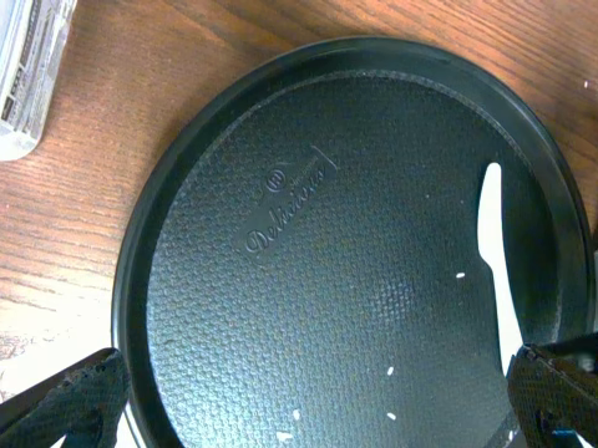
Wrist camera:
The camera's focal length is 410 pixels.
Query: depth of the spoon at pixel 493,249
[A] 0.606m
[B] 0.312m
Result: [B] 0.312m
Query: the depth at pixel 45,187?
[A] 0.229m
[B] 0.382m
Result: [A] 0.229m
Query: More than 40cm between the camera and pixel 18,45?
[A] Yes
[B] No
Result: [B] No
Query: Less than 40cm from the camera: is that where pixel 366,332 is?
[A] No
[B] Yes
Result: [B] Yes
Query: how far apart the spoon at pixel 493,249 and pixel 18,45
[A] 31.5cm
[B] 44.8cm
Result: [A] 31.5cm
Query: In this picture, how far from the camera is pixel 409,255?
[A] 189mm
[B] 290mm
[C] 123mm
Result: [B] 290mm
